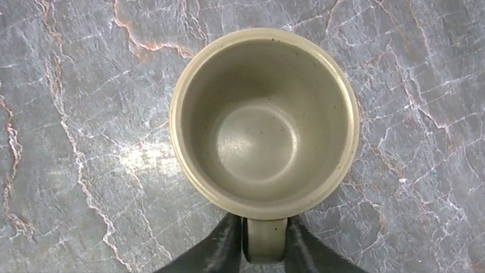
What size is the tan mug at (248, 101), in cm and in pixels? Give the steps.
Physical size ≈ 6.5 cm
Edges: (208, 46), (321, 201)
Apparent size = sqrt((321 - 208)^2 + (201 - 46)^2) = 192 px
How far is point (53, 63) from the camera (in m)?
0.158
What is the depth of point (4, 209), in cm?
15.1
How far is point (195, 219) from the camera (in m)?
0.161
